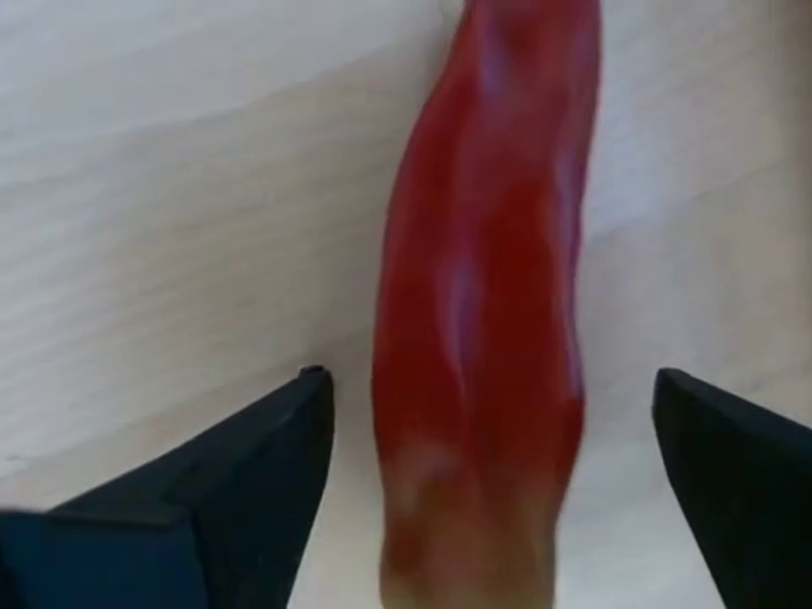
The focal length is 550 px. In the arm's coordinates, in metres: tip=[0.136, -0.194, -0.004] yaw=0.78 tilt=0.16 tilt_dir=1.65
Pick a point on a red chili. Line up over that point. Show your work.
Red chili: pixel (488, 339)
Going straight down, the gripper lands at: (495, 398)
Gap right in the picture ~ -0.005 m
Gap up in the picture ~ 0.018 m
Picture right, in the arm's axes = (cos(yaw), sin(yaw)) = (cos(0.78), sin(0.78)) = (0.711, 0.703)
Picture up, in the arm's axes = (-sin(yaw), cos(yaw)) = (-0.703, 0.711)
Move = gap right * picture right + gap up * picture up = -0.005 * (0.711, 0.703) + 0.018 * (-0.703, 0.711) = (-0.016, 0.009) m
Goal = tip + move = (0.136, -0.194) + (-0.016, 0.009) = (0.120, -0.185) m
Length of the move = sqrt((-0.016)**2 + 0.009**2) = 0.018 m
Lined up before the move (within 0.02 m)? 0.018 < 0.02, so yes
